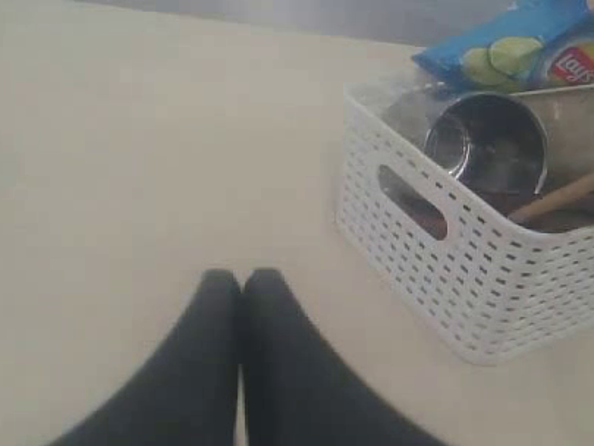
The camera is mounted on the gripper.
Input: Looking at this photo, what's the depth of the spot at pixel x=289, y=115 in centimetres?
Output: 55.4 centimeters
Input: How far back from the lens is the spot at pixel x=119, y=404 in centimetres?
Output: 7.6 centimeters
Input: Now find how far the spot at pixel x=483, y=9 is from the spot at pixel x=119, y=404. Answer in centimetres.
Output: 91.9 centimeters
